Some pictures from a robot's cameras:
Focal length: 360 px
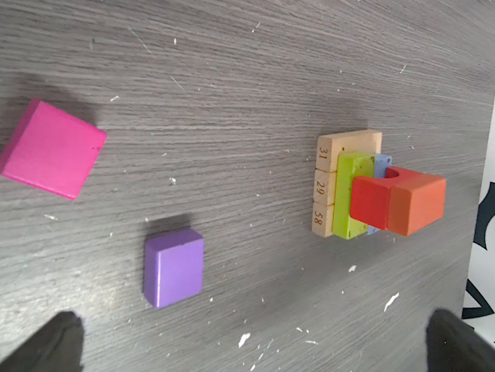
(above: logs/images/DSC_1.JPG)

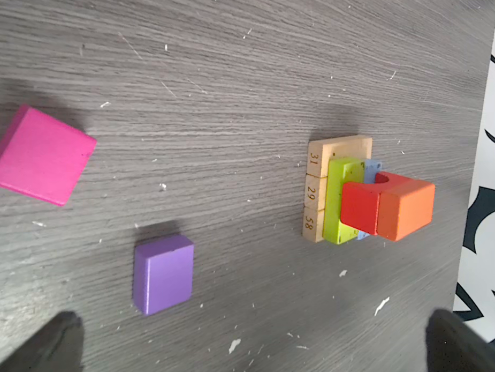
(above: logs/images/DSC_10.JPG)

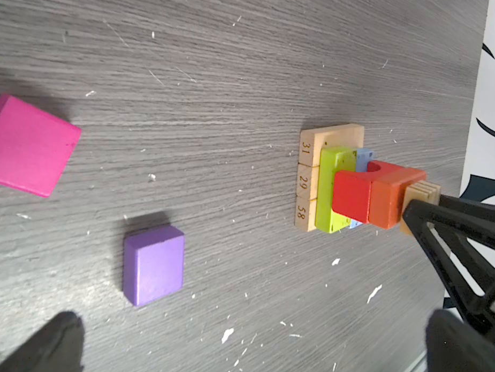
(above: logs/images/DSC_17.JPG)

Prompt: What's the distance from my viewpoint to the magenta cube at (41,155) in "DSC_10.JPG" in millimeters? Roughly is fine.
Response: Around 142 millimeters

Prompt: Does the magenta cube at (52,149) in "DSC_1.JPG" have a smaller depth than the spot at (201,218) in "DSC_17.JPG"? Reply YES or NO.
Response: YES

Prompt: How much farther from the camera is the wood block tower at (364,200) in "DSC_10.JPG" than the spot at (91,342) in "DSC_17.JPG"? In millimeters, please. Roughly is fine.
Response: 63 millimeters

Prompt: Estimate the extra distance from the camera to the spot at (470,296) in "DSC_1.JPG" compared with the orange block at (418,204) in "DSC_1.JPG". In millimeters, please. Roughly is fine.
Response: Around 449 millimeters

